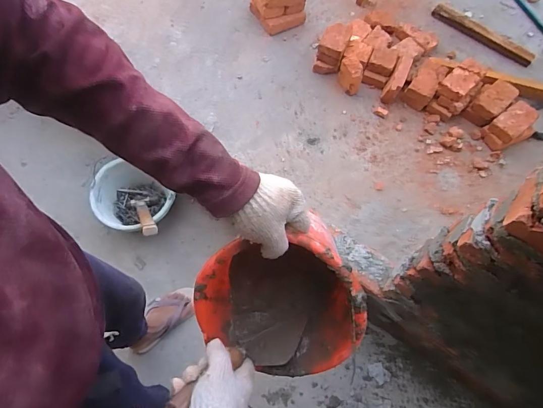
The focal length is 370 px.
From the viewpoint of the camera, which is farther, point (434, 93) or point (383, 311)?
point (434, 93)

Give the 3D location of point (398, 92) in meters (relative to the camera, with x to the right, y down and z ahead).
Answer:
(0.531, -0.466, 1.546)

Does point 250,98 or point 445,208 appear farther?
point 250,98

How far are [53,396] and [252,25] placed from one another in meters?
1.75

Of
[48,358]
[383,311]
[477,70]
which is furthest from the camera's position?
[477,70]

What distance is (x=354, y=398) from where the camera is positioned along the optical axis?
111.8 cm

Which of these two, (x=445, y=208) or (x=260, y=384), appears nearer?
(x=260, y=384)

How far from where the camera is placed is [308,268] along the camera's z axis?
59.4cm

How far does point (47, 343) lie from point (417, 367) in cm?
115.1

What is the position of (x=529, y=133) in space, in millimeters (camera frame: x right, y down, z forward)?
(1049, -288, 1500)

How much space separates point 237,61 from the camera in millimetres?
1650

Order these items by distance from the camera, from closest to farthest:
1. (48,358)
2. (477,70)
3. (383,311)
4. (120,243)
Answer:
(48,358) → (383,311) → (120,243) → (477,70)

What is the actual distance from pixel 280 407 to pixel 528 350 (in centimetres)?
69.0

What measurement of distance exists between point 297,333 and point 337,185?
965 millimetres

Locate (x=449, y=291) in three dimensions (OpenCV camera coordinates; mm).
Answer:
(364, 178, 756)

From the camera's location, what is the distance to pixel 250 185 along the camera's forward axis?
0.37 m

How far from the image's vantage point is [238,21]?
1.76 meters

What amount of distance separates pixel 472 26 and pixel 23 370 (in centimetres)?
209.0

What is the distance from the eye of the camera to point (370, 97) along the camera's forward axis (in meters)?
1.59

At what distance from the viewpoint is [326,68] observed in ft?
5.31

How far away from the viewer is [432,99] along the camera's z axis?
4.986 feet

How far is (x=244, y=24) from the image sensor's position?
174.3cm

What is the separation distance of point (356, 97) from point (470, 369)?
1093 millimetres
